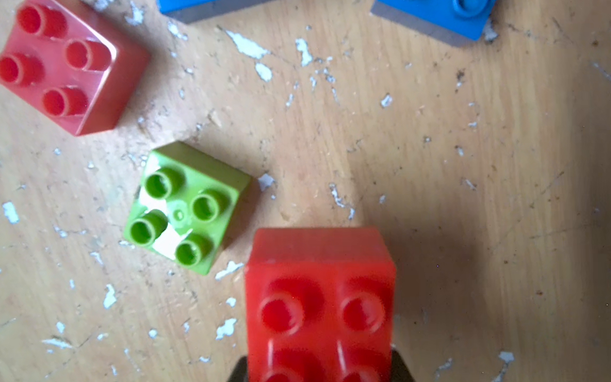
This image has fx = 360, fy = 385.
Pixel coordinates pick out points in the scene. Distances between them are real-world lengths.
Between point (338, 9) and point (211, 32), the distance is 4 cm.
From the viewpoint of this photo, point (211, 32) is 12 cm away.
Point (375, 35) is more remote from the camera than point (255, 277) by 5 cm.
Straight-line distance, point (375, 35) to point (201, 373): 14 cm.
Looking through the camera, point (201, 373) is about 16 cm away.
